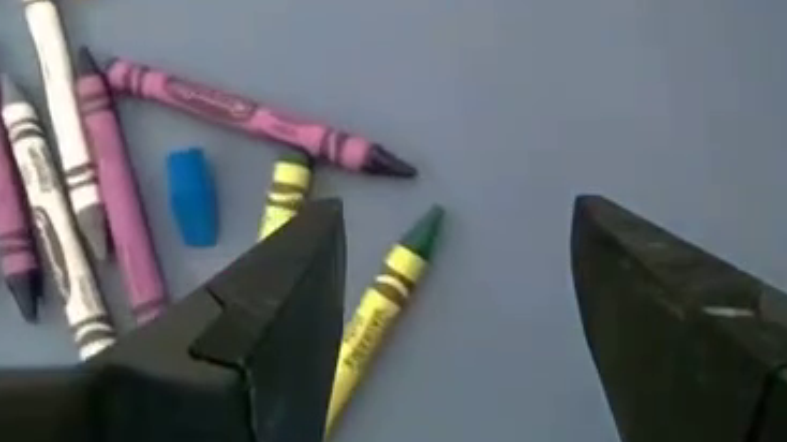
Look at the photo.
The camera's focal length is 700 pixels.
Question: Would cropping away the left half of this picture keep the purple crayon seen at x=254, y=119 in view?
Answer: no

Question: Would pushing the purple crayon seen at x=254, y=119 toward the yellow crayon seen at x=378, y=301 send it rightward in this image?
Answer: yes

